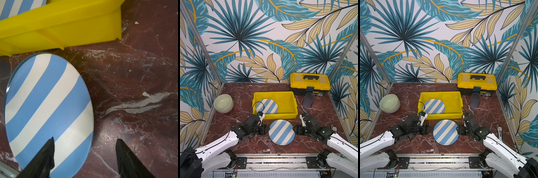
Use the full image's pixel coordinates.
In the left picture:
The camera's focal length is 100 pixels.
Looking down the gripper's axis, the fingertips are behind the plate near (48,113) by 79 mm.
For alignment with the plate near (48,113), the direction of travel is left.
